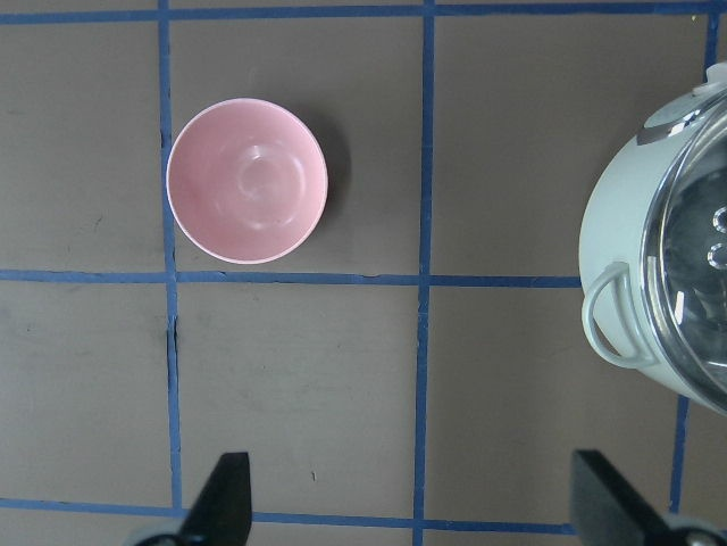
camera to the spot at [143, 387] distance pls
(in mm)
Close to 511 millimetres.
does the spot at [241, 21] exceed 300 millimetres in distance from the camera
yes
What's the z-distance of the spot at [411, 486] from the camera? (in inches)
Depth: 19.8 inches.
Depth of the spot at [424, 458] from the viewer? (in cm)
Estimated at 50.0 centimetres.
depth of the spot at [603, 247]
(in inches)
I'd estimate 15.6 inches.
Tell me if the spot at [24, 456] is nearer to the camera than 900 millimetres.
yes
